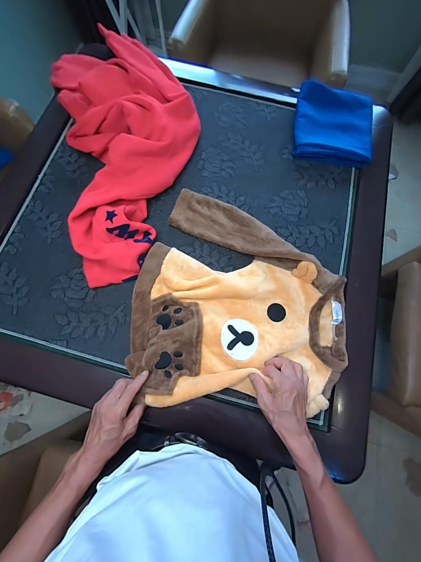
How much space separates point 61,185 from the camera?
0.57 metres

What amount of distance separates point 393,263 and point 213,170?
35.49 inches

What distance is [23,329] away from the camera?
496 mm

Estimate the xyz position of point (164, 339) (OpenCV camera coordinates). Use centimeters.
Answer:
(-8.9, 11.4, 45.6)

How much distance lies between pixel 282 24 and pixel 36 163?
43.52 inches

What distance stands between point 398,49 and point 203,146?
148.5 cm

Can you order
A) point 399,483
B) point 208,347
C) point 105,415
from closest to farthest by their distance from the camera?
1. point 105,415
2. point 208,347
3. point 399,483

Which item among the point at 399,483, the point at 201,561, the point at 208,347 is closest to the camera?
the point at 201,561

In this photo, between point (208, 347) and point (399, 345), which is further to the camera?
point (399, 345)

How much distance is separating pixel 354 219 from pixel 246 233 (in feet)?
0.88

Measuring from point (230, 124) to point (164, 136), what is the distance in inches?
8.15

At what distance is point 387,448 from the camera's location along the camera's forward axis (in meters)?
1.11

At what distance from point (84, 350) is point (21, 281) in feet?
0.71

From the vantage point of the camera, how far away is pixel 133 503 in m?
0.23

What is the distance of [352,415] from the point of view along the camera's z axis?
493mm

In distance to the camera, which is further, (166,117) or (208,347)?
(166,117)

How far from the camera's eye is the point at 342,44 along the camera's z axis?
83.5 cm

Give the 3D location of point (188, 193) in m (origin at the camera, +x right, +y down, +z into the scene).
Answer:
(-0.053, -0.211, 0.563)

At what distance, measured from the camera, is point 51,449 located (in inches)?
28.76

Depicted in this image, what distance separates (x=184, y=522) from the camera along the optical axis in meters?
0.21

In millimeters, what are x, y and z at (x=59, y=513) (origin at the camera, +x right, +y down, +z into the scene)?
(-196, 303, 305)

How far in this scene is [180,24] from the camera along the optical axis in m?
0.86

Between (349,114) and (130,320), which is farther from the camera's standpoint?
(349,114)
